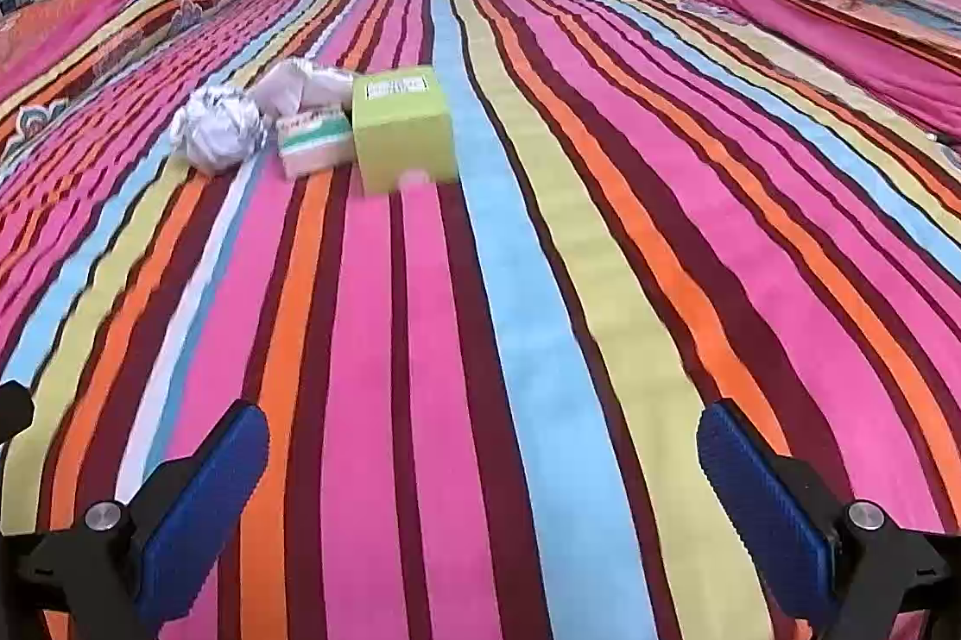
* **required jaw opening for the lime green box:** 55 mm
* **range the plush striped bedspread located at column 484, row 575 to the lime green box located at column 402, row 128:** 225 mm
* **estimated depth of the plush striped bedspread:** 139 mm
